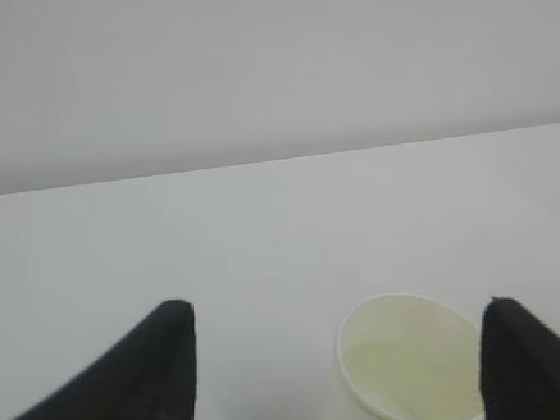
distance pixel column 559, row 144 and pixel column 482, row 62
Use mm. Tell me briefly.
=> 154 millimetres
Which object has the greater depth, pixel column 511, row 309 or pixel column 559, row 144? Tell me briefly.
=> The more distant is pixel column 559, row 144.
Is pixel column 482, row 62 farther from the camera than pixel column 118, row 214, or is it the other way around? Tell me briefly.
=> Pixel column 482, row 62 is further away.
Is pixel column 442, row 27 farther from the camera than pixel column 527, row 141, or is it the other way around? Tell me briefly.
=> Pixel column 527, row 141 is further.
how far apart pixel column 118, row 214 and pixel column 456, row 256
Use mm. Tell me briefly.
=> roughly 247 millimetres
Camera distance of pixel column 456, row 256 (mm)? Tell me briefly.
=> Estimated at 471 millimetres.
